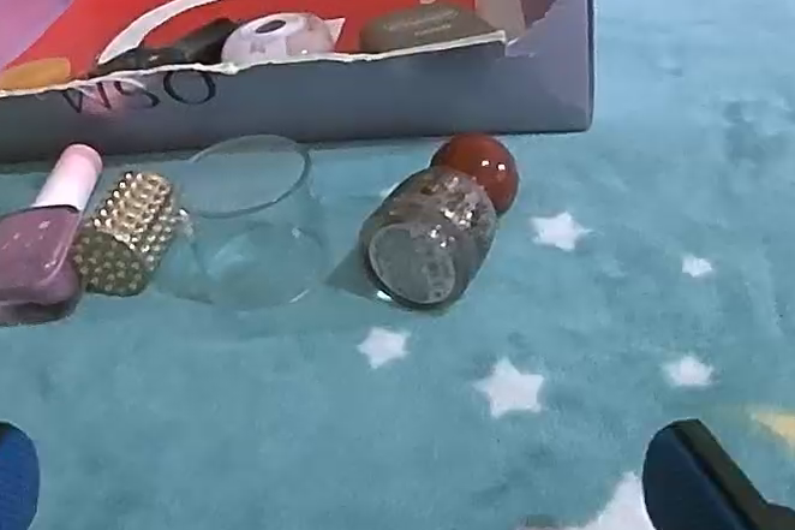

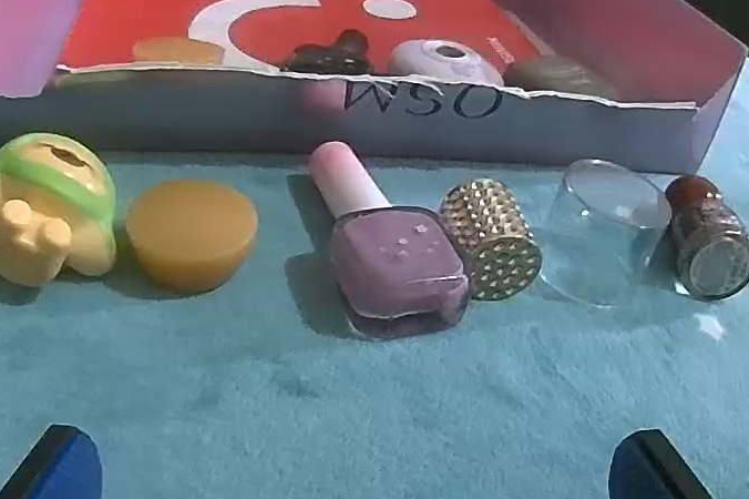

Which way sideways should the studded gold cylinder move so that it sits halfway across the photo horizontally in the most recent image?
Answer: left
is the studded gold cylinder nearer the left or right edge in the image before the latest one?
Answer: left
